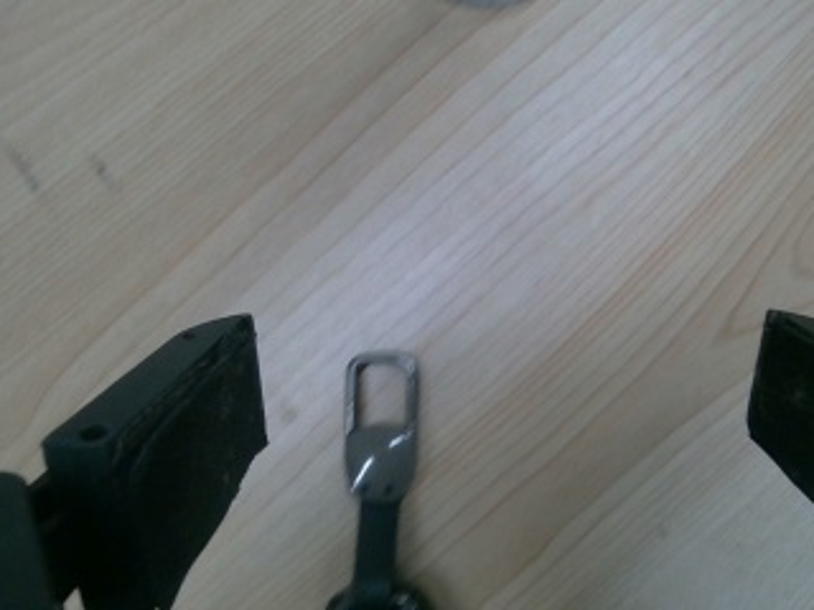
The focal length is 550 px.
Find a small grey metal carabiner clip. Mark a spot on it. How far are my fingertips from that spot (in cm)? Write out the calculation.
Where the fingertips would meet: pixel (495, 341), depth ~ 11.4 cm
Small grey metal carabiner clip: pixel (382, 446), depth ~ 16.3 cm
Forward = object depth - fingertip depth = 16.3 - 11.4 = 4.9 cm
Right of the fingertips ~ -2.9 cm
Down from the fingertips ~ 3.4 cm
Total distance = sqrt(forward**2 + right**2 + down**2) = sqrt(4.9**2 + (-2.9)**2 + 3.4**2) = 6.6 cm
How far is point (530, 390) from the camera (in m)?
0.166
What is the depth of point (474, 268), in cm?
17.0
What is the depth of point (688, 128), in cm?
16.9
